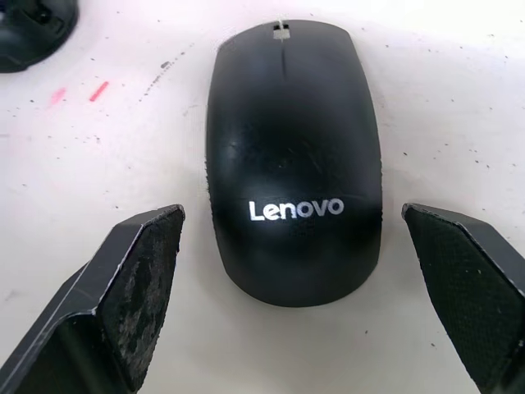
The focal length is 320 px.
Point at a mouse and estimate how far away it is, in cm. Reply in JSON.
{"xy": [294, 152], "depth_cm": 9.3}
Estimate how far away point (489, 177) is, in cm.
10.5
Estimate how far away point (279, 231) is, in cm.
9.0
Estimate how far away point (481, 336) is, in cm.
6.5
